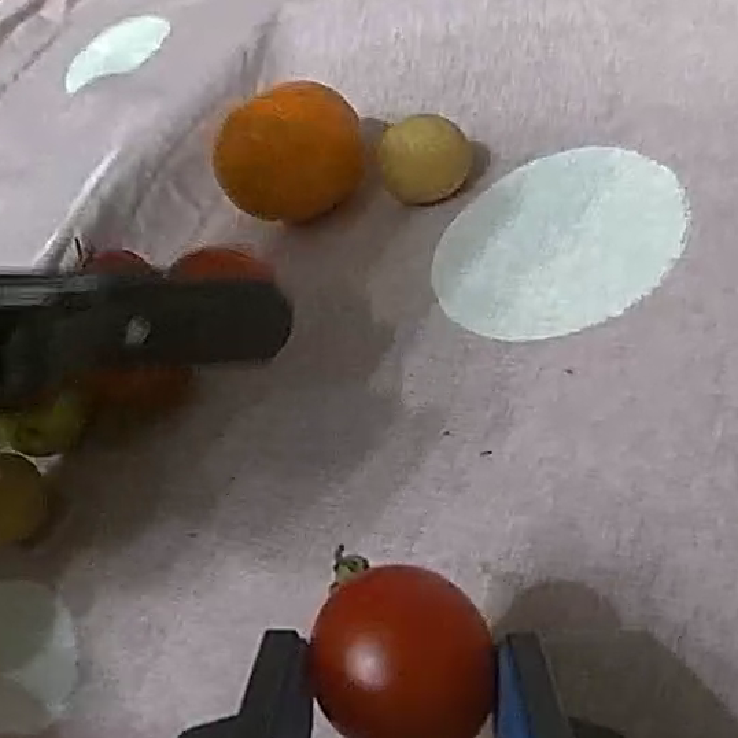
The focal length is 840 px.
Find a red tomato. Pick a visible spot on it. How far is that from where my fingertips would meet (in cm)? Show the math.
Where the fingertips would meet: at (418, 678), depth: about 12.9 cm
Red tomato: at (401, 655), depth: about 10.9 cm
Ahead = object depth - fingertip depth = 10.9 - 12.9 = -2.0 cm
Right of the fingertips: about -0.2 cm
Down from the fingertips: about -0.9 cm
Straight-line distance = sqrt(ahead^2 + right^2 + down^2) = sqrt((-2.0)^2 + (-0.2)^2 + (-0.9)^2) = 2.2 cm
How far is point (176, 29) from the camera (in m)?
0.41
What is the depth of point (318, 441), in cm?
20.4
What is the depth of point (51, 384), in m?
0.12
